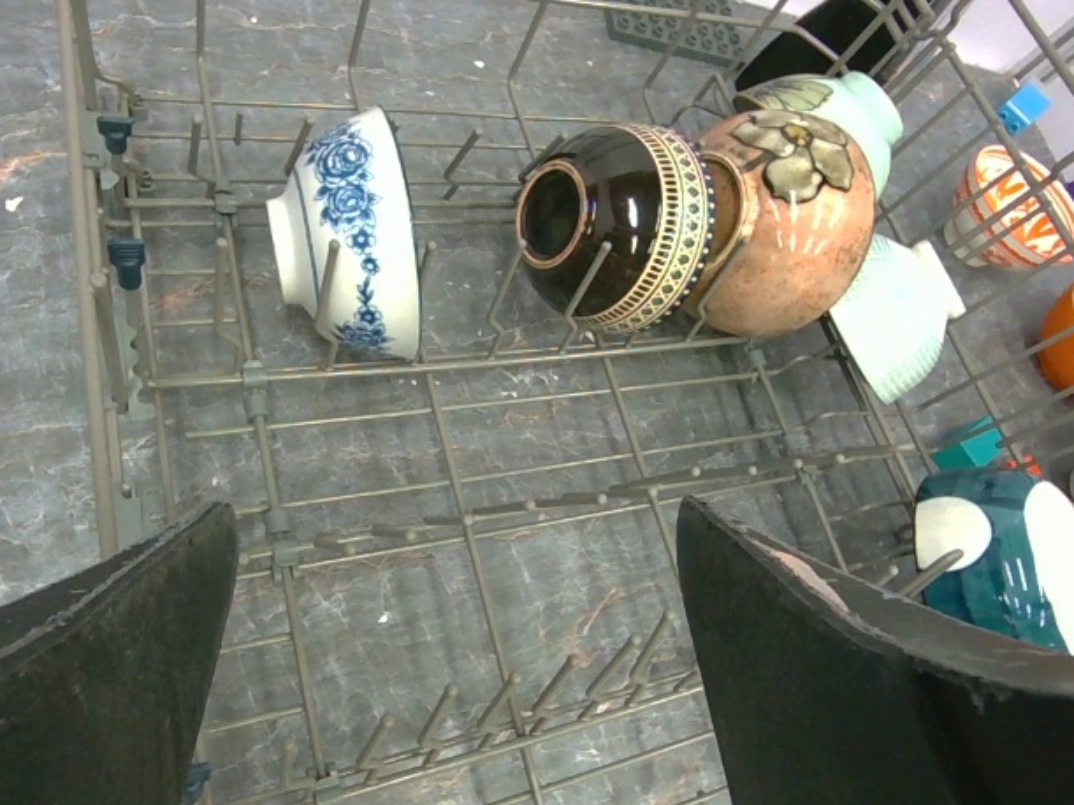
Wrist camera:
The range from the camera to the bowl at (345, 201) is 12.3 in.
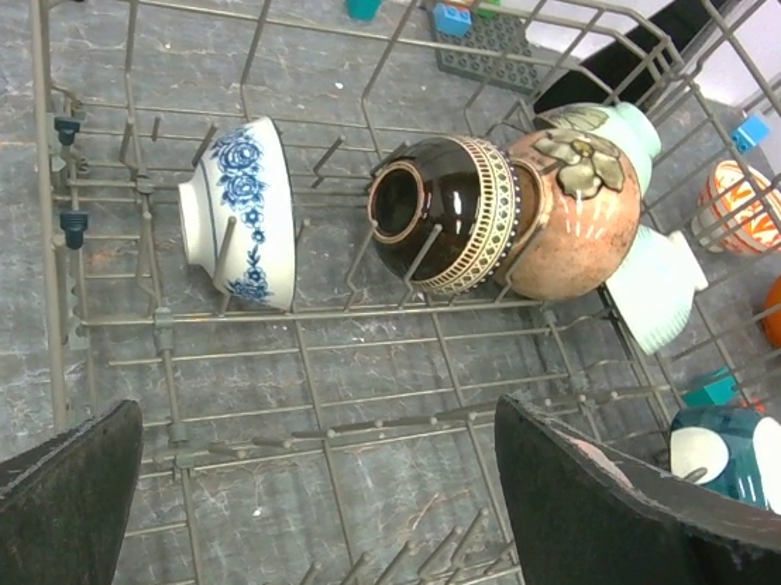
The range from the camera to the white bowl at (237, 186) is 12.9 in.
